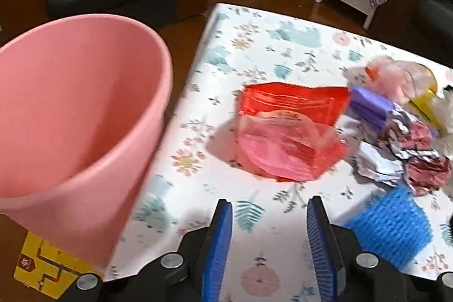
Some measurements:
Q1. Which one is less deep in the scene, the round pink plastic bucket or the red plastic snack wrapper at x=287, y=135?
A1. The red plastic snack wrapper

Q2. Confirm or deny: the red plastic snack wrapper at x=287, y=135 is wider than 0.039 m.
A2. Yep

